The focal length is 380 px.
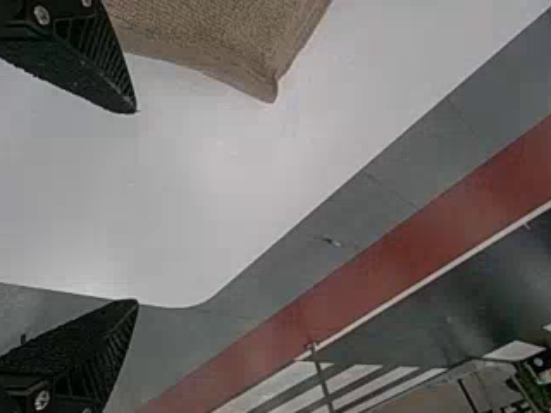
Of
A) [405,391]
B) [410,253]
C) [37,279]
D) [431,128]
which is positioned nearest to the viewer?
[37,279]

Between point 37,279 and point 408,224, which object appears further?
point 408,224

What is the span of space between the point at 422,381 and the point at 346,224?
4.878 meters

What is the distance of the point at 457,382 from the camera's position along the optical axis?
6.113m

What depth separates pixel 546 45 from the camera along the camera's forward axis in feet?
4.328

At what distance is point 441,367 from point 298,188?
5882mm

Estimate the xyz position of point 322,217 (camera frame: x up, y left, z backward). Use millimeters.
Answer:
(-52, -224, -1766)

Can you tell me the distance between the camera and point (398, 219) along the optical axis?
1951mm

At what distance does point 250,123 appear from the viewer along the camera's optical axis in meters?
0.264

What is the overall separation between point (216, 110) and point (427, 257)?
2.422 m

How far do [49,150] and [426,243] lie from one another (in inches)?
90.20

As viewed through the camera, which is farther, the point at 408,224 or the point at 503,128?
the point at 408,224

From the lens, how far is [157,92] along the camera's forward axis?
23.0 cm

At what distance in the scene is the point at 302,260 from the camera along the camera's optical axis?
2016 mm

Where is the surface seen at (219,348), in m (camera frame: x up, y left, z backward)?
(-1.000, 0.393, -2.639)

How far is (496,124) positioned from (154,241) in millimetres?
1685

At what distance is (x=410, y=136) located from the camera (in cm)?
149.9

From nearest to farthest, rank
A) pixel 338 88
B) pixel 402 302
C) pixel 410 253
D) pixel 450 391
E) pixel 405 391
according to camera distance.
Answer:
pixel 338 88, pixel 410 253, pixel 402 302, pixel 405 391, pixel 450 391

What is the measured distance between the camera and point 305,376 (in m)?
3.748

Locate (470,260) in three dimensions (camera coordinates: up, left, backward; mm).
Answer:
(-390, -1408, -2648)

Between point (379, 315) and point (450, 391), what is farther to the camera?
point (450, 391)

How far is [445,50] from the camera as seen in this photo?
25.7 centimetres

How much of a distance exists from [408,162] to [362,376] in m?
3.504
